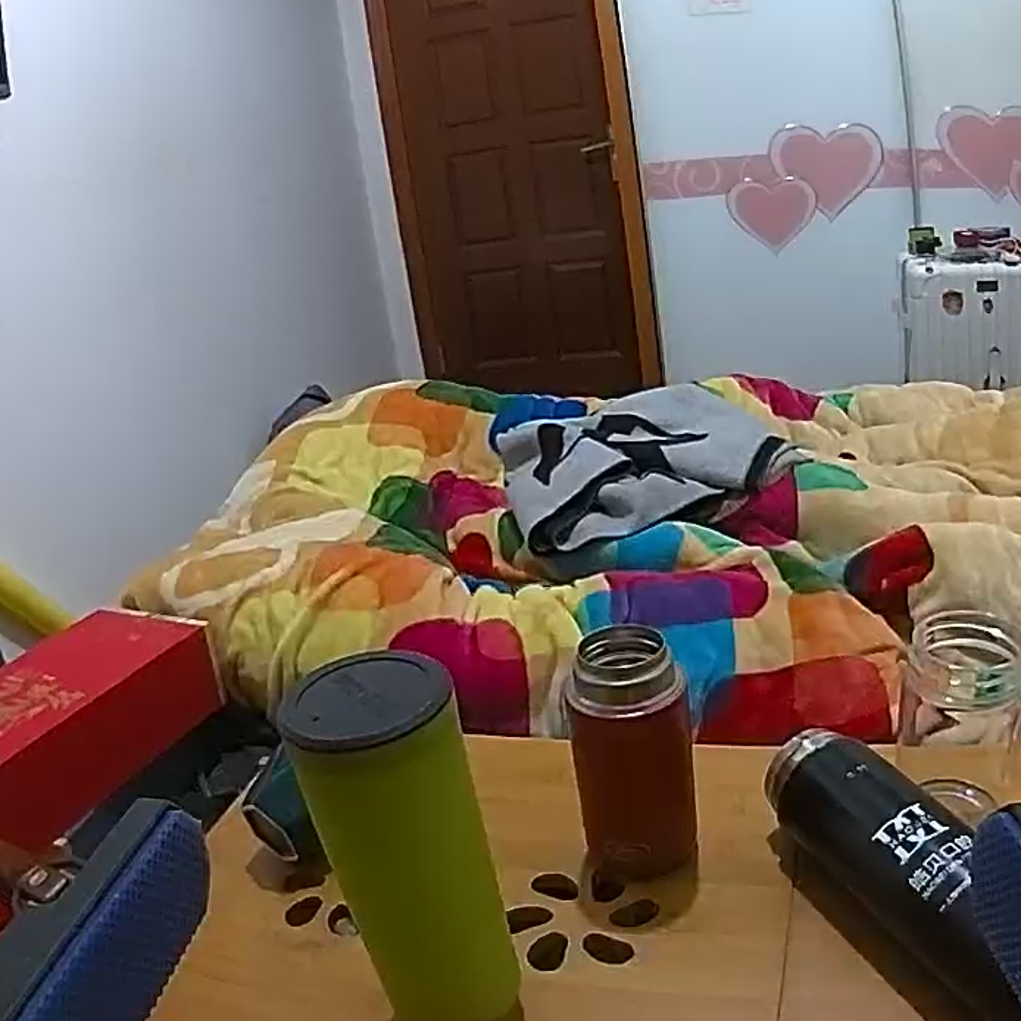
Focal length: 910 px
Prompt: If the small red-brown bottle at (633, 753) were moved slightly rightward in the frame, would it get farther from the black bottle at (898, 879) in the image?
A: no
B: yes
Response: A: no

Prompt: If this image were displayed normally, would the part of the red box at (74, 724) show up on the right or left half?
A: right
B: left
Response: B: left

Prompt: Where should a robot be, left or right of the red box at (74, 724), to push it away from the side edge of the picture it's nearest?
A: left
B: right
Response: A: left

